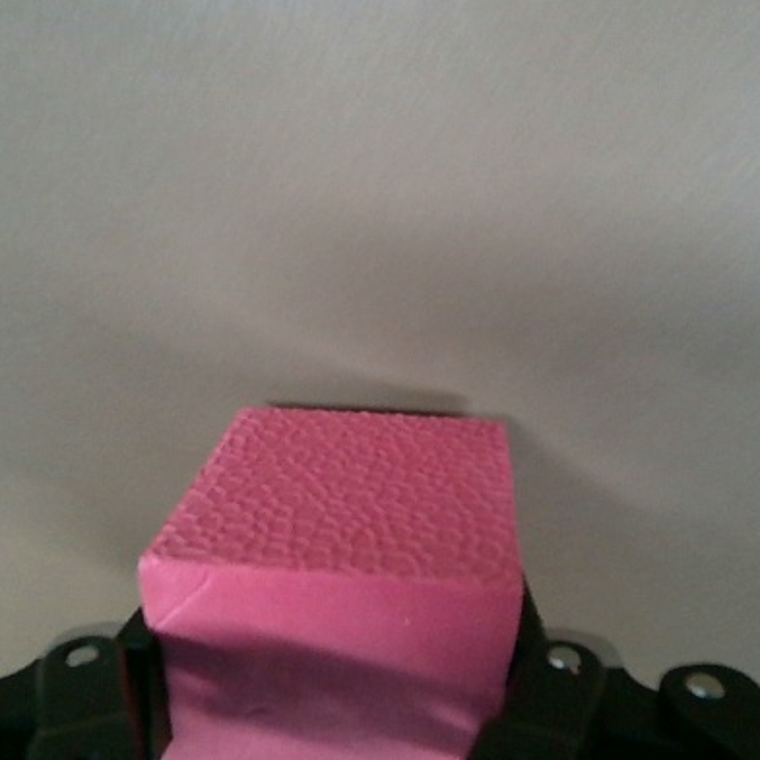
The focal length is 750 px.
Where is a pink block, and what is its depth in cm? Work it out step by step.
Pixel: (332, 580)
Edges: (142, 595), (520, 595)
Size in pixels = 520 - 142 = 378 px
Physical size: about 5.8 cm
Distance from the camera = focal length * physical size / size in pixels = 750 * 5.8 / 378 = 11.5 cm
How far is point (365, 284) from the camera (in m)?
0.173
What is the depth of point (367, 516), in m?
0.126
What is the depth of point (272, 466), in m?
0.140
